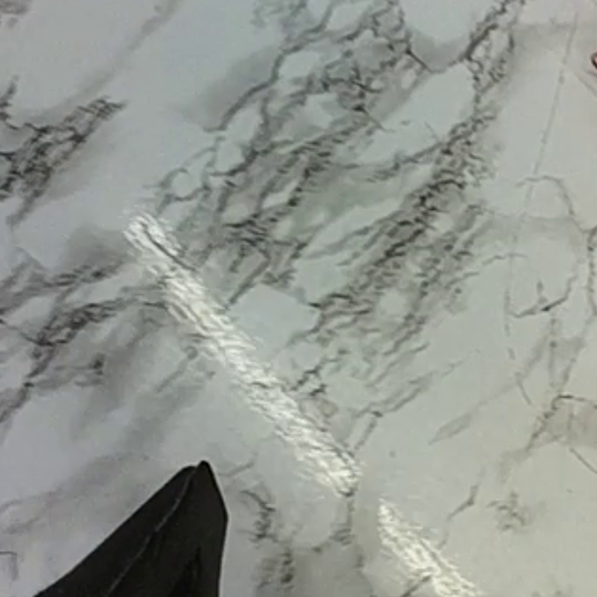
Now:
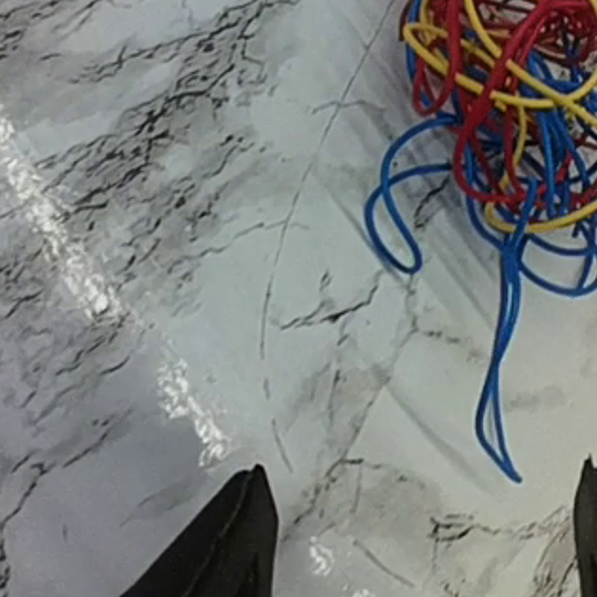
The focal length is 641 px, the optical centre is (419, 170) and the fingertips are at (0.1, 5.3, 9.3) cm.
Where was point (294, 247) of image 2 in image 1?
[519, 268]
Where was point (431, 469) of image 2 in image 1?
out of view
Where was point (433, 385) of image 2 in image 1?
out of view
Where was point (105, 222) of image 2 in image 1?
[405, 263]
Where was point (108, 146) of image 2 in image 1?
[399, 218]
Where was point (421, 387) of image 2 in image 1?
out of view
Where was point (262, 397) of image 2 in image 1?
[509, 359]
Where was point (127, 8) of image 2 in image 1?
[393, 132]
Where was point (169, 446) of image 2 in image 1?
[455, 393]
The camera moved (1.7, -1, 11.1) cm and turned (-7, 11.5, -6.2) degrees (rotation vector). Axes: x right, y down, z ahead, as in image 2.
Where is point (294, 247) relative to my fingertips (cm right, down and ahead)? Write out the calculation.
In image 1: (519, 268)
Lens distortion: small
Without the rotation = (519, 268) rotated by (7, -11.5, 6.2) degrees = (382, 191)
Parallax in x = 382 − 294 = 88 px
Pixels from centre = 382 − 419 = -37 px
Depth = (focal length × move right − pixels from centre × move ahead) / parallax = (641 × 1.7 − (-37) × 11.1) / 88 = (1089.7 − (-410.7)) / 88 = 1500.4 / 88 = 17.1 cm
Right of the camera = (x − centre x) × depth / focal length = (294 − 419) × 17.1 / 641 = -3.3 cm
Down from the camera = (y − centre y) × depth / focal length = (247 − 170) × 17.1 / 641 = 2.1 cm
Offset = (right, down, depth) − fingertips = (-3.3, 2.1, 17.1) − (0.1, 5.3, 9.3) = (-3.4, -3.2, 7.8) cm
Is that point where the fingertips would close? no
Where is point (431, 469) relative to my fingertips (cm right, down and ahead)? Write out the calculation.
In image 1: out of view, so can't triangulate
Estimated depth ≈ 16.1 cm
Right of the camera ≈ 0.3 cm
Down from the camera ≈ 8.1 cm
Offset = (right, down, depth) − fingertips = (0.3, 8.1, 16.1) − (0.1, 5.3, 9.3) = (0.2, 2.8, 6.8) cm
Is that point where the fingertips would close? no
